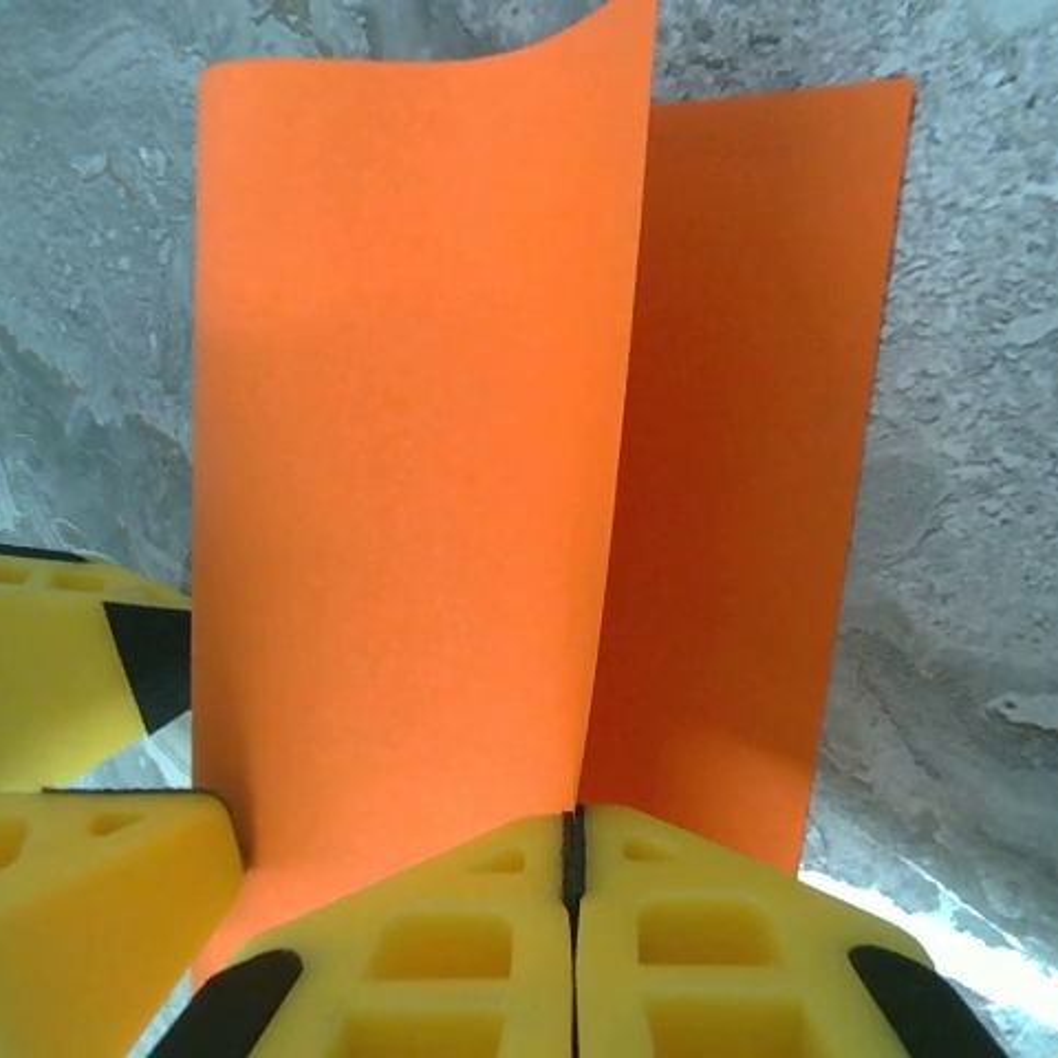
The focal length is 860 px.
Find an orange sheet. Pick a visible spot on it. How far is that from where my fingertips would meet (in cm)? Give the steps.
Where the fingertips would meet: at (574, 855), depth ~ 9.3 cm
Orange sheet: at (417, 296), depth ~ 10.4 cm
Ahead = object depth - fingertip depth = 10.4 - 9.3 = 1.1 cm
Right of the fingertips ~ -1.9 cm
Down from the fingertips ~ -6.4 cm
Straight-line distance = sqrt(ahead**2 + right**2 + down**2) = sqrt(1.1**2 + (-1.9)**2 + (-6.4)**2) = 6.8 cm
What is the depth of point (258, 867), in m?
0.119
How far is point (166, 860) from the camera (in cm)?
10.4
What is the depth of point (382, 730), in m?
0.112
